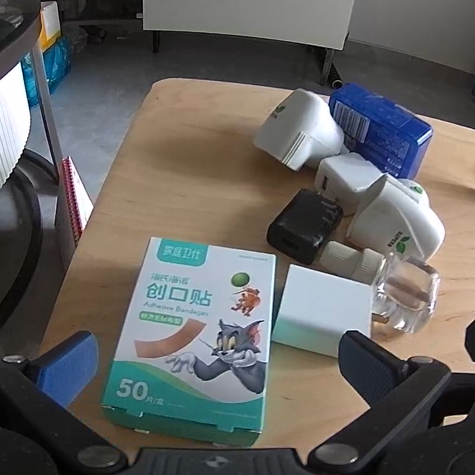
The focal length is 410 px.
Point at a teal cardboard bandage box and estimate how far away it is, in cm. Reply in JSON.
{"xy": [193, 348], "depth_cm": 17.5}
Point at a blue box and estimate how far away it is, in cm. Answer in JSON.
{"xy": [394, 139], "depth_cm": 28.3}
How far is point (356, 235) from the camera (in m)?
0.24
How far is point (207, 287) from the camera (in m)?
0.20
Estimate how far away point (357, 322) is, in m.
0.20
